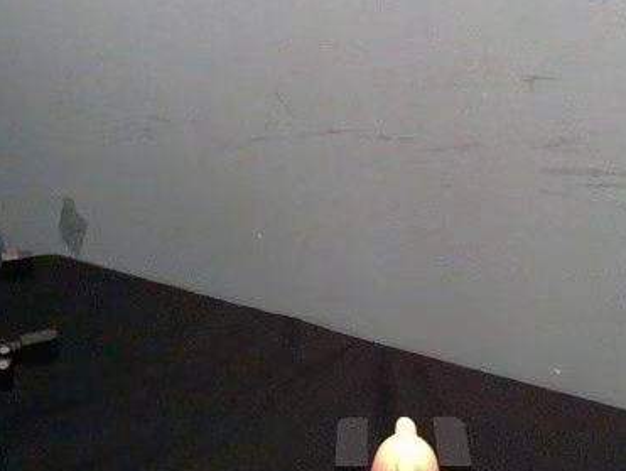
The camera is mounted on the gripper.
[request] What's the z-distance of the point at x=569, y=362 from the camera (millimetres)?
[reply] 453mm
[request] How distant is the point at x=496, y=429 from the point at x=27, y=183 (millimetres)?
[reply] 703mm
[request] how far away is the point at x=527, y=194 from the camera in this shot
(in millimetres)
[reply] 435mm
